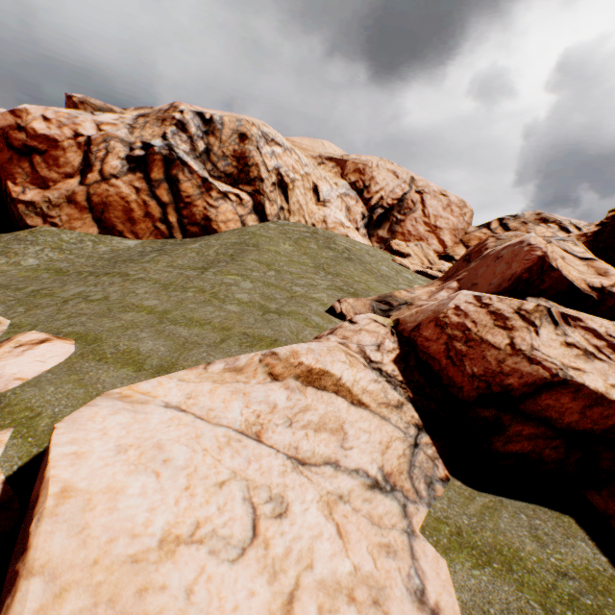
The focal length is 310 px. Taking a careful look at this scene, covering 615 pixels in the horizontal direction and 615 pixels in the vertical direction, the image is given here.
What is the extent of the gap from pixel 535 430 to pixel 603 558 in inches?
103

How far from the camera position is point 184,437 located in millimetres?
6047

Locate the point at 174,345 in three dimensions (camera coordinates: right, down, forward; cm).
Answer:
(-456, 130, 1055)

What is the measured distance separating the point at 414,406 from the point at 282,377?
4.08 metres

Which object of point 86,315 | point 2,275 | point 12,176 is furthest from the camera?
point 12,176

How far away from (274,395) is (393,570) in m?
4.33

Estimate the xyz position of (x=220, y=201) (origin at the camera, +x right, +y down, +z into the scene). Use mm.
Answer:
(-8736, -10667, 30891)

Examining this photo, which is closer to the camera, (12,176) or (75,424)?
(75,424)

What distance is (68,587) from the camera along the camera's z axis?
364 centimetres

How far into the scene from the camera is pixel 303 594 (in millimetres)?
4656

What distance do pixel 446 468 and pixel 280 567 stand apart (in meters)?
5.35

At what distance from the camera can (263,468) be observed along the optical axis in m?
6.23

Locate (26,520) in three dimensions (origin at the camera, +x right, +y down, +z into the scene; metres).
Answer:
(-3.81, 2.89, 4.17)

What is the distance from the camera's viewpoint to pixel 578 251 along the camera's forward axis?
13.0 meters

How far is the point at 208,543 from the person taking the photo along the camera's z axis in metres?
4.66

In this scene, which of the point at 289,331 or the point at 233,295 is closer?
the point at 289,331

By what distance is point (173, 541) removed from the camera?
4.47m

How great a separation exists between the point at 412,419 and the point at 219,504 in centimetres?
582

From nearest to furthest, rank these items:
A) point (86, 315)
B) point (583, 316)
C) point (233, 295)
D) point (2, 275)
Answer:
point (583, 316) < point (86, 315) < point (233, 295) < point (2, 275)

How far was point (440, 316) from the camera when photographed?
32.4 feet

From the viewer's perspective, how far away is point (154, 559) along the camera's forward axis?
4.15 metres

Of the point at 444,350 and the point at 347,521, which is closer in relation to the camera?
the point at 347,521

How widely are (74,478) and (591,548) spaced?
9722 millimetres
